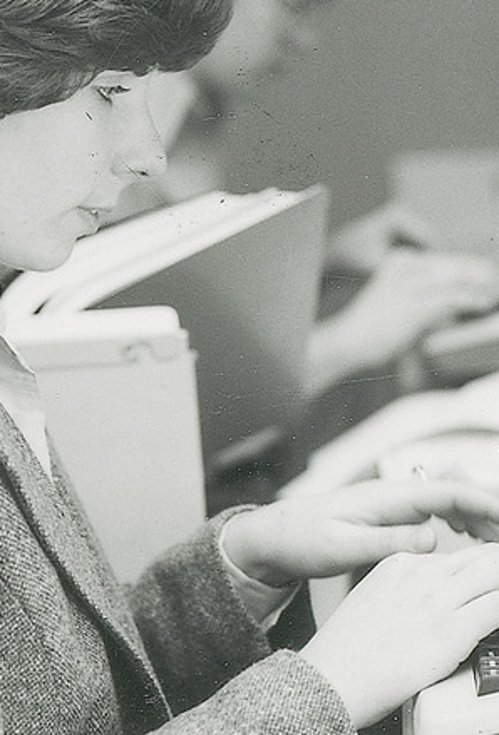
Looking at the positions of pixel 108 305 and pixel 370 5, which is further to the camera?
pixel 370 5

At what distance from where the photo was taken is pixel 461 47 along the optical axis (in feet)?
10.2

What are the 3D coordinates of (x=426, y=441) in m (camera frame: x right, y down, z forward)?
(0.19, 0.08, 1.50)

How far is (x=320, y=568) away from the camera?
1.05 m

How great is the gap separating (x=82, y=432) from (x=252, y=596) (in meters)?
0.22

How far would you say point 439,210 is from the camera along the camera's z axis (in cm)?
283

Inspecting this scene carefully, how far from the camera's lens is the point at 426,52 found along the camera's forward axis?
10.2ft

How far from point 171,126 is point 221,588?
424 millimetres

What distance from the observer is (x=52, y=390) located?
1185 millimetres

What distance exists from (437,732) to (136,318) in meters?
0.51

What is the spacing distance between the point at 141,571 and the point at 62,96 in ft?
1.58

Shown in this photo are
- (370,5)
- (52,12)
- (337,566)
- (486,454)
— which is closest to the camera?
(52,12)

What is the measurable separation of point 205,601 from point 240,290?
0.90 feet

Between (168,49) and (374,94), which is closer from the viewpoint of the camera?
(168,49)

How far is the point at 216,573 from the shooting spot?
1049 mm

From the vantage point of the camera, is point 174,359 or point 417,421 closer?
point 174,359

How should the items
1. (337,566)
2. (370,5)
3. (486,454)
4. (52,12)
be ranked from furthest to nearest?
(370,5), (486,454), (337,566), (52,12)

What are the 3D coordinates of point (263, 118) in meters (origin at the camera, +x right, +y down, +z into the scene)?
(0.01, -0.19, 1.03)

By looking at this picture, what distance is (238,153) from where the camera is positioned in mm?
1019

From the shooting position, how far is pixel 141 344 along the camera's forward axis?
117 cm

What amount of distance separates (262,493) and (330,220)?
1.04 m

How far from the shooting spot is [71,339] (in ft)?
3.83

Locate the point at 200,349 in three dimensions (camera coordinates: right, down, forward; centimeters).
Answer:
(-4, -2, 120)
